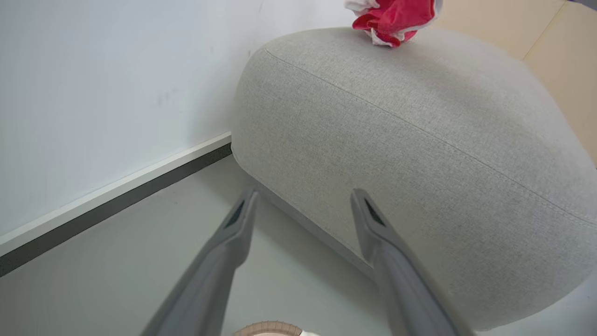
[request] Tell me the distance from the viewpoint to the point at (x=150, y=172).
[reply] Around 43.9 cm
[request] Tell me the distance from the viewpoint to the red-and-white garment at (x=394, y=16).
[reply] Around 31.3 cm
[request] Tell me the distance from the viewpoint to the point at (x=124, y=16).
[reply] Around 28.4 cm
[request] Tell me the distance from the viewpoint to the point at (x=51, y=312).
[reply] Around 29.5 cm
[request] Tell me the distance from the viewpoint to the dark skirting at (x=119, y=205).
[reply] Around 41.9 cm
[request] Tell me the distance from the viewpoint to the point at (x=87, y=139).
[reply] Around 32.9 cm
